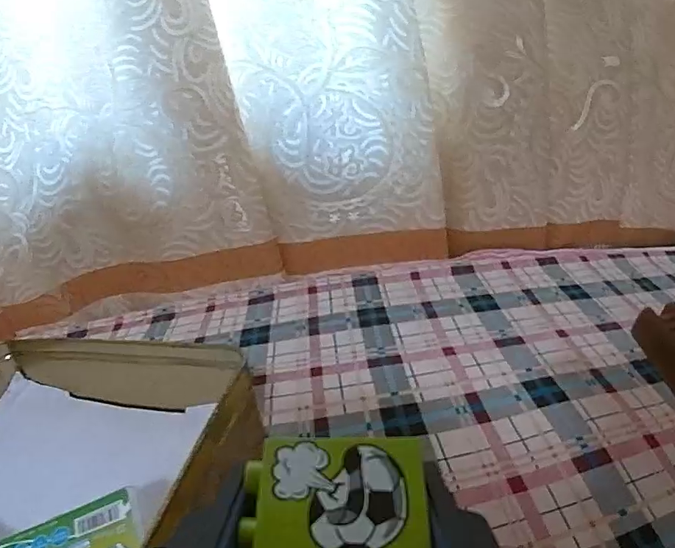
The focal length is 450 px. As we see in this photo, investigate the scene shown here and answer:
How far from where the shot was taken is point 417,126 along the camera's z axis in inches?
13.52

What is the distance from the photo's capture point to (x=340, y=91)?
0.324m

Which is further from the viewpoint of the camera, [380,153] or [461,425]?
[380,153]

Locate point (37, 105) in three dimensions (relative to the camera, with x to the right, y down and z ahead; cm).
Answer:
(-25.9, -16.4, 31.5)

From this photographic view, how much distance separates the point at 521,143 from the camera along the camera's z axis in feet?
1.189

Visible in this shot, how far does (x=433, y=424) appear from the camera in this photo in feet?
0.703

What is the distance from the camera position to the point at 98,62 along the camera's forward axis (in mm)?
298

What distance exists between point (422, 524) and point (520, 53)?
14.45 inches

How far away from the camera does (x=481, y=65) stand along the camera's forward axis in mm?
331

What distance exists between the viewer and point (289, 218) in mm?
378

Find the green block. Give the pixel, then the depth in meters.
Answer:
(341, 516), 0.085 meters

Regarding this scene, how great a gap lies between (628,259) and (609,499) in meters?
0.302

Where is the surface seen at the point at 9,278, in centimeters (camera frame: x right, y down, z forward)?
(-30.5, -1.1, 34.2)

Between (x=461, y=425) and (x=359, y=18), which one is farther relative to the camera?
(x=359, y=18)

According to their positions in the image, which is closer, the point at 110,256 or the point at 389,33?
the point at 389,33

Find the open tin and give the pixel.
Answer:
(216, 395)

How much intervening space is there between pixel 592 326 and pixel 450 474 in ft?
0.567

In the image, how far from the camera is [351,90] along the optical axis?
32.4 centimetres
